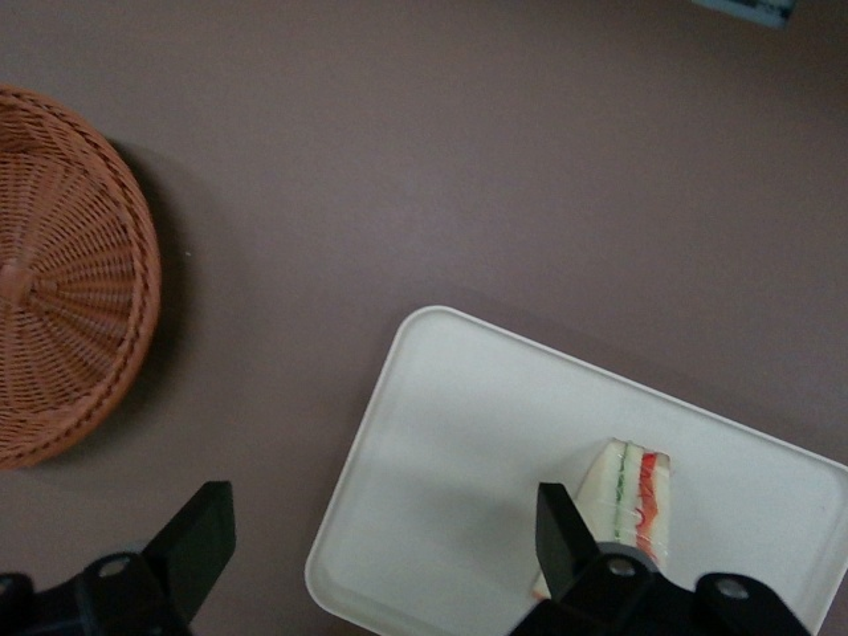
How far laterally do the gripper fingers have to travel to be aligned with the tray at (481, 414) in centimetres? Positive means right.
+5.6
